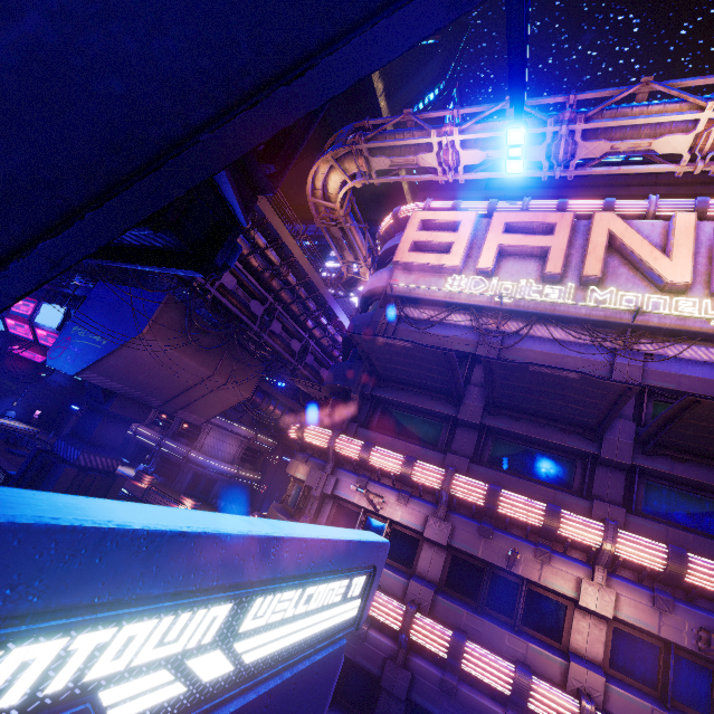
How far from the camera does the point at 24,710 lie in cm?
110

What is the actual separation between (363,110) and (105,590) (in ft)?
278

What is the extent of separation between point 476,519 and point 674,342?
972cm

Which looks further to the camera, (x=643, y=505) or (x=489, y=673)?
(x=643, y=505)

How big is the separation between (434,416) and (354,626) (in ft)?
41.4

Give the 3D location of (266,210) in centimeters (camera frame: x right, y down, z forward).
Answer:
(-477, -772, 1886)

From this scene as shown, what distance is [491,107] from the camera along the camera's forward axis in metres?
16.4

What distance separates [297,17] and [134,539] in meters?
2.05

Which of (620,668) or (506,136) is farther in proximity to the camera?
(620,668)

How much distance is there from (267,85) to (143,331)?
2147 cm

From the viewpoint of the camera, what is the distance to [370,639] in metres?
12.5

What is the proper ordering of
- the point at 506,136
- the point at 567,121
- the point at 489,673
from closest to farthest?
the point at 506,136
the point at 489,673
the point at 567,121

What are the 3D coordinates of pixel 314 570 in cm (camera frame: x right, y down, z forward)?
(-30, 151, 253)

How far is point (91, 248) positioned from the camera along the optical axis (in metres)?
1.72

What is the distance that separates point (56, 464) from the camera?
2096cm

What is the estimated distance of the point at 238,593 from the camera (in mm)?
1870

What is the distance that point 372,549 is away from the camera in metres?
3.56

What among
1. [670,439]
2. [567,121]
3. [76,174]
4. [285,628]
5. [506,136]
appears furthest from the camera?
[567,121]

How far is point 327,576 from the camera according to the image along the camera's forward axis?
2810 mm

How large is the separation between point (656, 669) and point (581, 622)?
2021 mm

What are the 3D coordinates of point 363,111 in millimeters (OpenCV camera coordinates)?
(1332, -48341, 70234)

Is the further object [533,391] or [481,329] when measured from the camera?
[481,329]

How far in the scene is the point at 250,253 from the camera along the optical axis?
20.8 m
